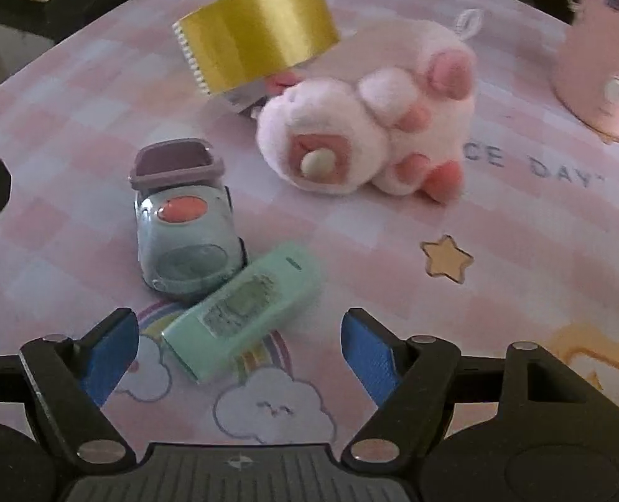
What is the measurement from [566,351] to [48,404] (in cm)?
20.8

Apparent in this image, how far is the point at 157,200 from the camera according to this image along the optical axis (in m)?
0.163

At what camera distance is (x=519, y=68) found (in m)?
0.320

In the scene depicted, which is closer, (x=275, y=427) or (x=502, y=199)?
(x=275, y=427)

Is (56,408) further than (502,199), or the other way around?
(502,199)

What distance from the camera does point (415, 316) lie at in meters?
0.195

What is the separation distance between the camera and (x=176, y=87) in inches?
10.24

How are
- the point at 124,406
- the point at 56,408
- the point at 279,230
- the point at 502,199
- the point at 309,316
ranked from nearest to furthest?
the point at 56,408 < the point at 124,406 < the point at 309,316 < the point at 279,230 < the point at 502,199

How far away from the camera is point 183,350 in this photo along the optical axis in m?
0.156

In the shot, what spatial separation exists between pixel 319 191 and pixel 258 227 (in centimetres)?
3.3

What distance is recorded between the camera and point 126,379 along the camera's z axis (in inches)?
6.45

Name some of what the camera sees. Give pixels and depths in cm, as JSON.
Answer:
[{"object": "pink checked table", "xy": [534, 92], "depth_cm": 30.4}, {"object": "green case", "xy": [245, 313], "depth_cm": 16.5}, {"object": "tape roll", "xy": [260, 33], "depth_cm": 19.4}, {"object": "plush pig", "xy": [366, 130], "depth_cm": 18.9}]

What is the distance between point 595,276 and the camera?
21.8 cm

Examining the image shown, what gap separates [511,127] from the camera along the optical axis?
0.276 metres

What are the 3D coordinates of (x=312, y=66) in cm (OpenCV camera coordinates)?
(0.3, -8.3, 19.9)

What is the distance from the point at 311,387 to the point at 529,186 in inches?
6.71

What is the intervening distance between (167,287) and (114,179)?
0.263 feet

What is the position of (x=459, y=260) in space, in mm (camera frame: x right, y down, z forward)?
(71, 5, 213)
